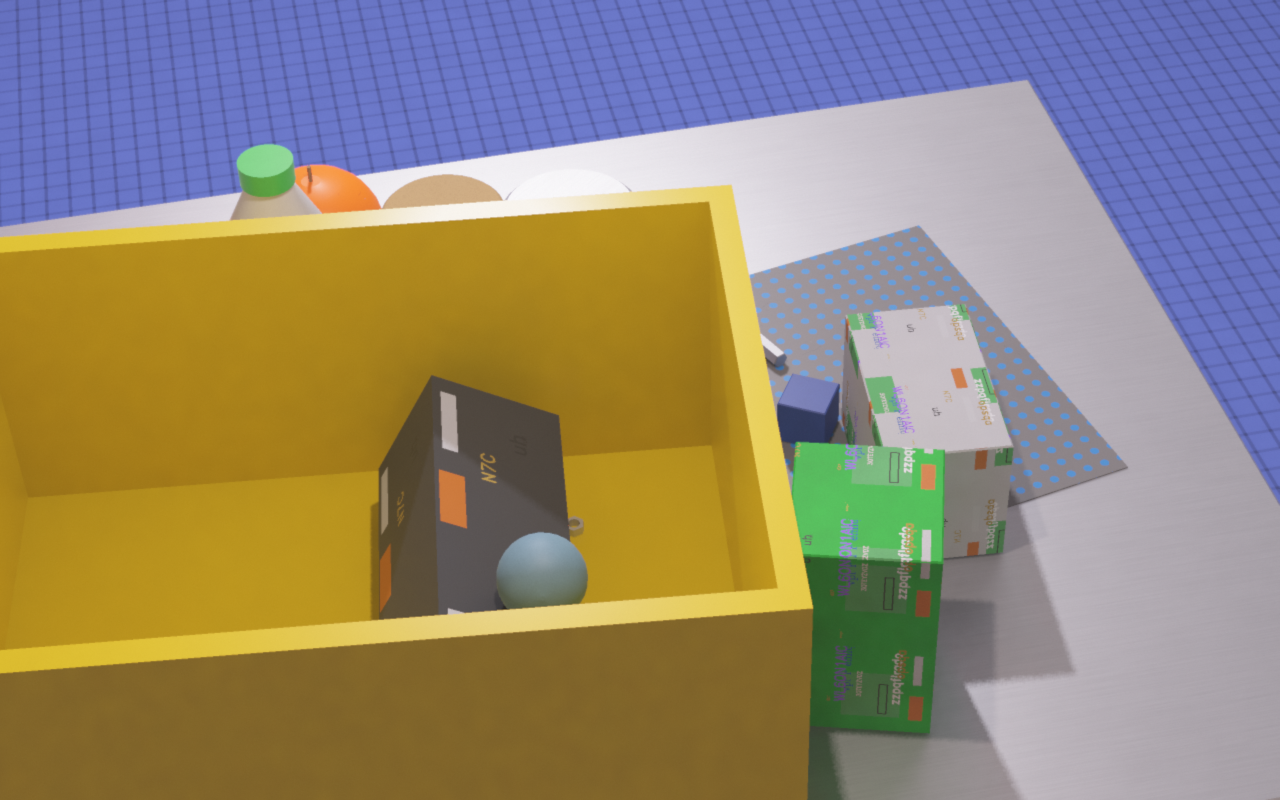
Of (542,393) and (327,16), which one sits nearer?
(542,393)

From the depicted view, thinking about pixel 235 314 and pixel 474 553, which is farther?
pixel 235 314

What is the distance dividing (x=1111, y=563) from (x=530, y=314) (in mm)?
330

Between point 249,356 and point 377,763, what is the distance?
295mm

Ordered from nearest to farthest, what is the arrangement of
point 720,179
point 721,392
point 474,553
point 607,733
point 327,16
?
1. point 607,733
2. point 474,553
3. point 721,392
4. point 720,179
5. point 327,16

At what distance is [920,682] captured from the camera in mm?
1157

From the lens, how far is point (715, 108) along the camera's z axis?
281.9 cm

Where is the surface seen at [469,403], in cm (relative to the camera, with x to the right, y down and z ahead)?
(-8.7, 0.2, 123.7)

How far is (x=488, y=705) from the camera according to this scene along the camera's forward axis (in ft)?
3.393

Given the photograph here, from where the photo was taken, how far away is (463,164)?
1548mm

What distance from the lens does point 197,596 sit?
1.259m

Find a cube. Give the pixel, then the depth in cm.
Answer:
[808,410], 132.0 cm

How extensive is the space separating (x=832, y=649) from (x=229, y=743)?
0.291 m

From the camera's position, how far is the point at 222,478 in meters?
1.322

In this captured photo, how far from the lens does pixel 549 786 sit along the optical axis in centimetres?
107.3

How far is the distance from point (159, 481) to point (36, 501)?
6.7 cm

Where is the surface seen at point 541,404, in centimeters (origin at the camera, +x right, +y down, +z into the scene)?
(-5.3, 0.2, 130.6)

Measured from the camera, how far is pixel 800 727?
41.76 inches
